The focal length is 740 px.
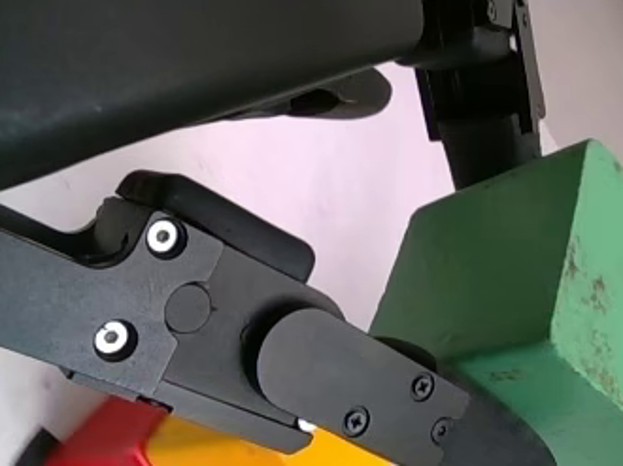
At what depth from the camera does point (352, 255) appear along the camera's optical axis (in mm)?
365

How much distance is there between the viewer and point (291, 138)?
0.347 metres

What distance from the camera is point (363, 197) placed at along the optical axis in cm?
38.0

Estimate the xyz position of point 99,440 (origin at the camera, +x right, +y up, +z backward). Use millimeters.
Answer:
(-63, -62, -227)

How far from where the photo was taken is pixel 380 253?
1.260ft

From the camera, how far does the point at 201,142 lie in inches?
12.04

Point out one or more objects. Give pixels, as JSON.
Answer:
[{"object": "green block", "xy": [559, 316]}]

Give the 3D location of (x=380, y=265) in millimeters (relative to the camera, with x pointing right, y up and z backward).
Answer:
(36, -16, -383)

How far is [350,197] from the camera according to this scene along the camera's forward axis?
1.220 feet

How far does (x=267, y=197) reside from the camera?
1.070 feet

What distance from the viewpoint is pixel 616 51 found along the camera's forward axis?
52.2cm
